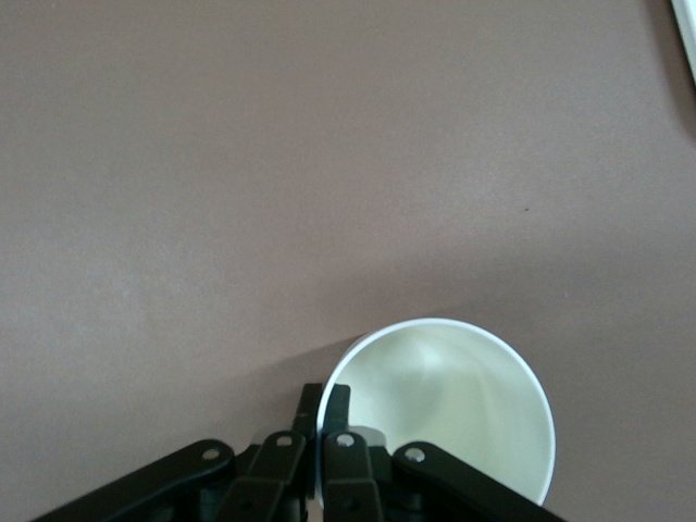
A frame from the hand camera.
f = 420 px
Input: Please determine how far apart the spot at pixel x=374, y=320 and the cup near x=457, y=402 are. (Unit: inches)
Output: 2.2 inches.
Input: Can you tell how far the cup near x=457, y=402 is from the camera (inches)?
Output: 7.7 inches.
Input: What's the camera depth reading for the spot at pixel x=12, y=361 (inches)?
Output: 7.7 inches.
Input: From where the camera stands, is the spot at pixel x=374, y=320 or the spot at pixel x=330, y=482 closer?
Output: The spot at pixel x=330, y=482.
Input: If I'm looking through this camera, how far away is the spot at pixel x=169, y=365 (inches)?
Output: 8.0 inches.
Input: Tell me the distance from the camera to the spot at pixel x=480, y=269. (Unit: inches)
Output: 8.6 inches.
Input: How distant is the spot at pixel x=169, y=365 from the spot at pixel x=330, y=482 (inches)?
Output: 5.4 inches.
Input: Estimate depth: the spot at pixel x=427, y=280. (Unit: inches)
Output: 8.5 inches.
